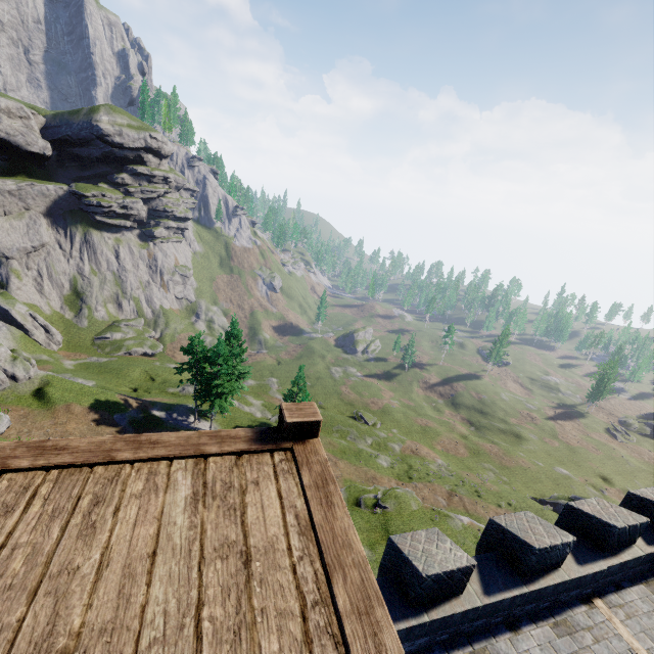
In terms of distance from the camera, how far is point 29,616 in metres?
1.47

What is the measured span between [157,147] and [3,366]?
58.3m

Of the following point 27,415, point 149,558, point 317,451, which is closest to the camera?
point 149,558

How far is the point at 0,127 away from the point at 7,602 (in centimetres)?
8279

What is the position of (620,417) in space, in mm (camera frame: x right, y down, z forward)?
(70920, 21831, 78938)

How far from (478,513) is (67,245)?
83087 millimetres

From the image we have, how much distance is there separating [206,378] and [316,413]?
1520 inches

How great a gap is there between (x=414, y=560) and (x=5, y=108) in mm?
85505

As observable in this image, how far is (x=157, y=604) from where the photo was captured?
1.59m

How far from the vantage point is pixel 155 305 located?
73.6 meters

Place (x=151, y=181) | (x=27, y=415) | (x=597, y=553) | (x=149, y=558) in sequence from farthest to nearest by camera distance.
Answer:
(x=151, y=181)
(x=27, y=415)
(x=597, y=553)
(x=149, y=558)

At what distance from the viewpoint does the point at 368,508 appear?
30.5 metres

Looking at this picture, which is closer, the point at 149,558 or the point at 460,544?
the point at 149,558

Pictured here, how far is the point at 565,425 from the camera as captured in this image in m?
72.2

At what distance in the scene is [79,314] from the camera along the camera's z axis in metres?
62.8

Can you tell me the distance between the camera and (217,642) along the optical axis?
149cm

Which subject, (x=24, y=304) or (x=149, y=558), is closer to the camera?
(x=149, y=558)

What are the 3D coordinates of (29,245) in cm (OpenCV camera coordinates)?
(-5352, -1460, 5875)

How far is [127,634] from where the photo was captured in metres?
1.47

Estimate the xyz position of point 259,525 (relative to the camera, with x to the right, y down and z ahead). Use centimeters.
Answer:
(-43, 125, 205)

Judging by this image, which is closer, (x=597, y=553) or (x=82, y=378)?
(x=597, y=553)

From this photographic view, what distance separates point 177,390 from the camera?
5334cm

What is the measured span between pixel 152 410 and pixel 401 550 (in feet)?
135
